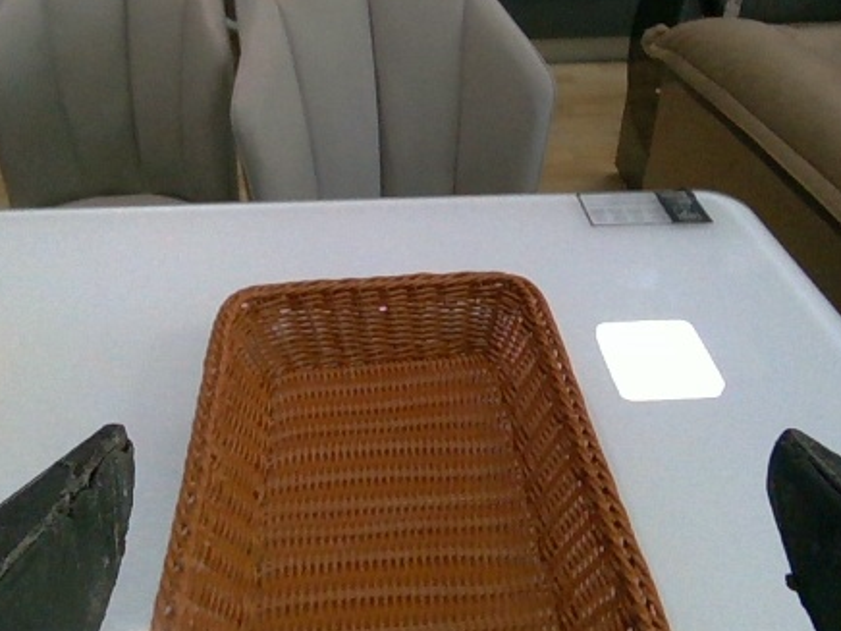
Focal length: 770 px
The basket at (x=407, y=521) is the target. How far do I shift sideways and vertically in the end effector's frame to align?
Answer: 4 mm to the right and 304 mm down
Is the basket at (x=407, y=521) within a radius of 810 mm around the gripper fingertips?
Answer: Yes
